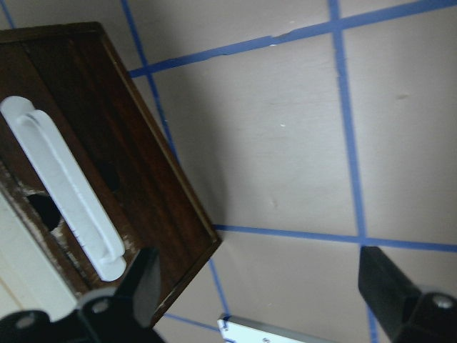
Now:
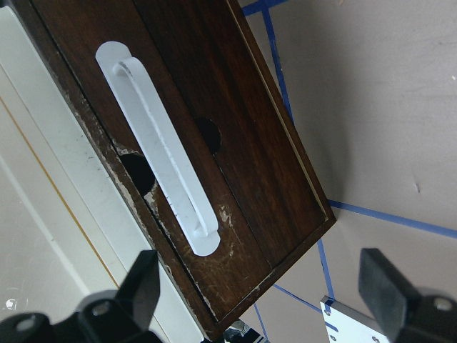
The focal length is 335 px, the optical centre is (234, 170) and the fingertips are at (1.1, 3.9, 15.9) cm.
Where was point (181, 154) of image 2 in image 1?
[88, 190]
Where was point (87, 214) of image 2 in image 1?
out of view
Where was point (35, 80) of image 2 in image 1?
out of view
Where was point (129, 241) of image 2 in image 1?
[39, 275]
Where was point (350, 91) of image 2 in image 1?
[220, 136]
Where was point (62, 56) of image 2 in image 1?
out of view
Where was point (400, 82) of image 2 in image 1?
[251, 129]
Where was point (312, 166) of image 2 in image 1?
[198, 198]
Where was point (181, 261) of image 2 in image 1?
[90, 287]
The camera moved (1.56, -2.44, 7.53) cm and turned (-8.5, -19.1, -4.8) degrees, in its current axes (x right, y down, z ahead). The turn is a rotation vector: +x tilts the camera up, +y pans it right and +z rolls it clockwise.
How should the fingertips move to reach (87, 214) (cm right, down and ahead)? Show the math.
Match in image 1: out of view, so can't triangulate
Depth: about 26.7 cm
Right of the camera = (x - centre x) * depth / focal length = (87 - 234) * 26.7 / 335 = -11.7 cm
Down from the camera = (y - centre y) * depth / focal length = (214 - 170) * 26.7 / 335 = 3.5 cm
Offset = (right, down, depth) - fingertips = (-11.7, 3.5, 26.7) - (1.1, 3.9, 15.9) = (-12.8, -0.4, 10.8) cm
Would closing now pinch that exact spot? no
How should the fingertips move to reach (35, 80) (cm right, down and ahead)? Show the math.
Match in image 1: out of view, so can't triangulate
Depth: about 25.5 cm
Right of the camera = (x - centre x) * depth / focal length = (35 - 234) * 25.5 / 335 = -15.1 cm
Down from the camera = (y - centre y) * depth / focal length = (80 - 170) * 25.5 / 335 = -6.9 cm
Offset = (right, down, depth) - fingertips = (-15.1, -6.9, 25.5) - (1.1, 3.9, 15.9) = (-16.2, -10.8, 9.6) cm
Would closing now pinch that exact spot? no
